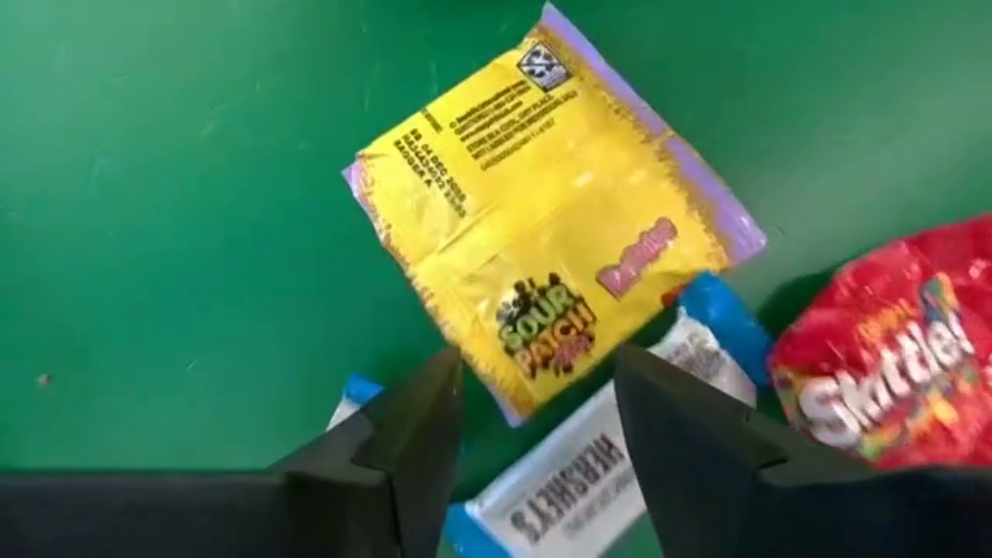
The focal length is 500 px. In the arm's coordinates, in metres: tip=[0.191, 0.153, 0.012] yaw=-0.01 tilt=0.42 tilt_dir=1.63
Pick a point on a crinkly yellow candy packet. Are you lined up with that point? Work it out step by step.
Crinkly yellow candy packet: pixel (552, 225)
Where the gripper would land: (543, 366)
Offset right in the image ~ 0.003 m
Offset up in the image ~ 0.033 m
Image right, in the arm's axes = (cos(yaw), sin(yaw)) = (cos(-0.01), sin(-0.01)) = (1.000, -0.010)
Image up, in the arm's axes = (-sin(yaw), cos(yaw)) = (0.010, 1.000)
Move = offset right * image right + offset up * image up = 0.003 * (1.000, -0.010) + 0.033 * (0.010, 1.000) = (0.003, 0.033) m
Target = tip + move = (0.191, 0.153) + (0.003, 0.033) = (0.194, 0.186) m
Distance to move = sqrt(0.003**2 + 0.033**2) = 0.033 m
Lined up (within 0.02 m)? 0.033 >= 0.02, so no
